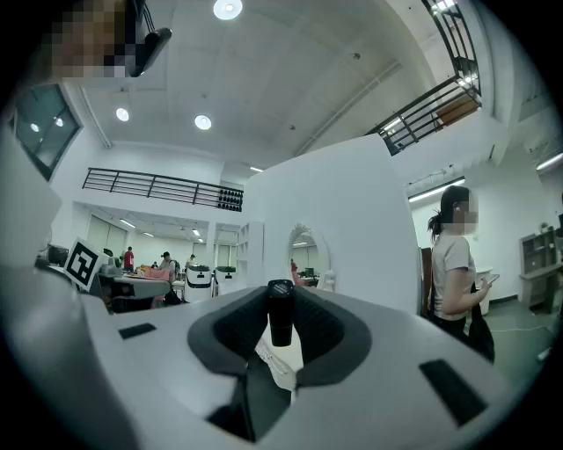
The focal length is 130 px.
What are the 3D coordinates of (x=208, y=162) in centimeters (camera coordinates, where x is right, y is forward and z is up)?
(-291.1, 460.8, 243.2)

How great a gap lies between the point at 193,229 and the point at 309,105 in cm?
604.2

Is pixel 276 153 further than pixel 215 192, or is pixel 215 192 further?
pixel 276 153

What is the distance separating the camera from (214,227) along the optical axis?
3862 millimetres

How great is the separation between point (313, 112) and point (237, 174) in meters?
3.820

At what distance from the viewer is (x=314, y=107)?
350.4 centimetres

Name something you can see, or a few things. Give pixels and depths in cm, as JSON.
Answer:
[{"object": "short black makeup tube", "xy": [281, 315], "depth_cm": 10.1}]

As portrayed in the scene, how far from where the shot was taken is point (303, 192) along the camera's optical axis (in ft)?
4.535

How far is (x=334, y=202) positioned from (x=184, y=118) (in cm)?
545.4

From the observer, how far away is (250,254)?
2.011 metres

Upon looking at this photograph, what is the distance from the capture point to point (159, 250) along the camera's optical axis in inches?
191.09

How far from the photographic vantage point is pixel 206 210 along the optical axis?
3880mm

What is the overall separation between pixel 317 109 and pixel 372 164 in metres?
4.490

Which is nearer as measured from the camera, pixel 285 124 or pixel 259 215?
pixel 259 215

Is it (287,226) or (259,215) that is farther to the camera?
(259,215)

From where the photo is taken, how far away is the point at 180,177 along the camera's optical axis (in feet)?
12.801

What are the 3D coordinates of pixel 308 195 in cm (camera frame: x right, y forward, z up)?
(27.1, 130.1, 27.9)

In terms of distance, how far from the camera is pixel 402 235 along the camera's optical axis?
1.781ft
